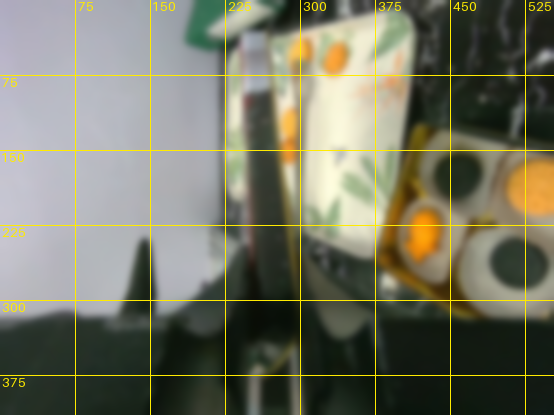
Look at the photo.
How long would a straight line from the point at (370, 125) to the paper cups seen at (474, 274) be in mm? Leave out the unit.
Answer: 218
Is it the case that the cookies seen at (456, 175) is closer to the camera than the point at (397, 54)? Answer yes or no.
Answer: yes
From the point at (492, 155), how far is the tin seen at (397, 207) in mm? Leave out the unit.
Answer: 108
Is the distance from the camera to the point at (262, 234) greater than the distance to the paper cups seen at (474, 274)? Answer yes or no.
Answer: no
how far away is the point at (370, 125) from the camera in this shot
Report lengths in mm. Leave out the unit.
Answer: 441
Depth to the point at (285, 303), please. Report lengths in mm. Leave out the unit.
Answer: 105
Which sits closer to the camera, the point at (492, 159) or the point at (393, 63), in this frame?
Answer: point at (492, 159)
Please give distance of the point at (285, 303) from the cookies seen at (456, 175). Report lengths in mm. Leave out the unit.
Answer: 304
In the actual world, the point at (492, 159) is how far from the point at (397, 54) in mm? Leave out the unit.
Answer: 168
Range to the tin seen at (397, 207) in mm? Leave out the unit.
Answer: 388
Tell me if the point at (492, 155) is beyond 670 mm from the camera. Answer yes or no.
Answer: no
